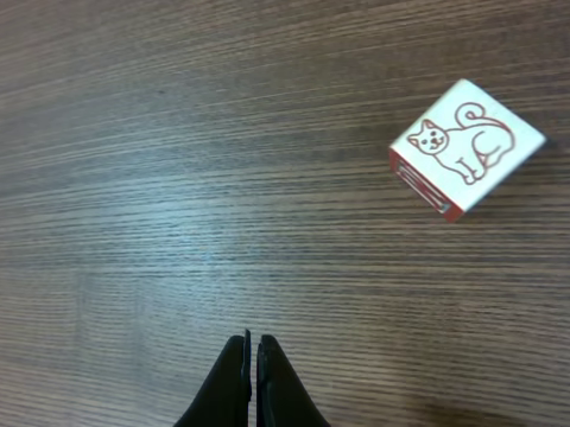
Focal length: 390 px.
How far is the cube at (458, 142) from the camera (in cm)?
11.5
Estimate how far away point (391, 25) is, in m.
0.16
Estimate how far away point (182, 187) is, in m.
0.18
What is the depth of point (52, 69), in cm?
22.8
